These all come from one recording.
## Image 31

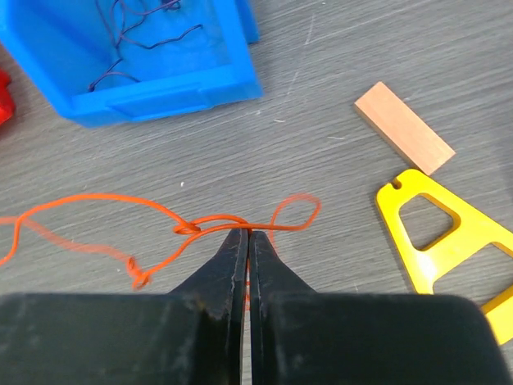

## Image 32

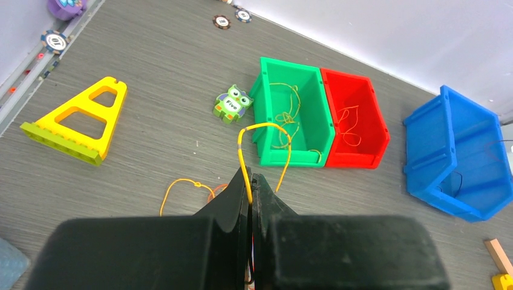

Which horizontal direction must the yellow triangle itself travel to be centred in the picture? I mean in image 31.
Left.
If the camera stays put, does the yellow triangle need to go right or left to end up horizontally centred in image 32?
Right.
